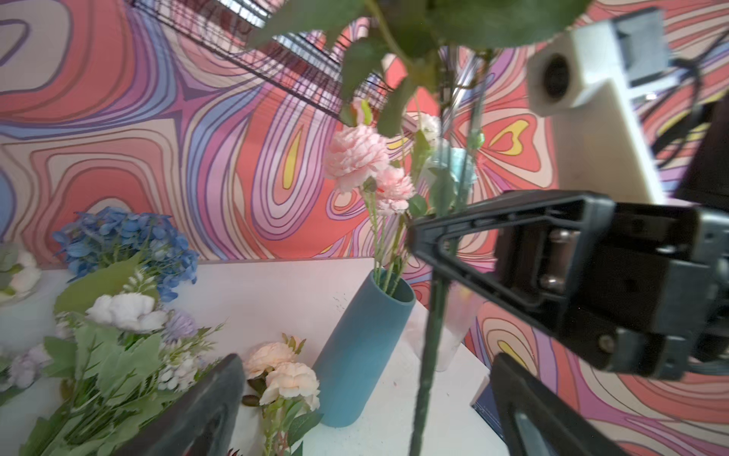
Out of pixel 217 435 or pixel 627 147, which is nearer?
pixel 217 435

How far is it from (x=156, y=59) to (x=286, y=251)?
0.459 meters

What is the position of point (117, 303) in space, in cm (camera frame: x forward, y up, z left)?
(26.2, -7.6, 25.8)

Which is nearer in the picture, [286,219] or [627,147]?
[627,147]

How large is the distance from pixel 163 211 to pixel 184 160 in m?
0.101

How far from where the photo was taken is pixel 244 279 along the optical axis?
555 millimetres

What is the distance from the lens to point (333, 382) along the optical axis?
0.346 metres

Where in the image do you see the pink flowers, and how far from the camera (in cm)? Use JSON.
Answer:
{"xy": [357, 158], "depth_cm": 25.5}

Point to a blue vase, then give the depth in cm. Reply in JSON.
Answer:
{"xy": [363, 355], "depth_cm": 33.0}

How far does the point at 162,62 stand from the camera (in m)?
0.397

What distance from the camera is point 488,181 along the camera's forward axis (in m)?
0.756

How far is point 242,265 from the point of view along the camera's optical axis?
0.591 m

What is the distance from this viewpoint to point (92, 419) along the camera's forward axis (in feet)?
0.752

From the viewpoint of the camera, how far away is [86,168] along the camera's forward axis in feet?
1.293

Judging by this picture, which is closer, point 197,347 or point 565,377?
point 197,347

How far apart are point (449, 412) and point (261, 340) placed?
1.232 ft

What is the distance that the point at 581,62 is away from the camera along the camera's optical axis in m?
0.115

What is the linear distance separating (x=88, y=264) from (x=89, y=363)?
0.222 metres

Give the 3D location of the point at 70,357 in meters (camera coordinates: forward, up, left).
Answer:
(0.256, -0.126, 0.299)
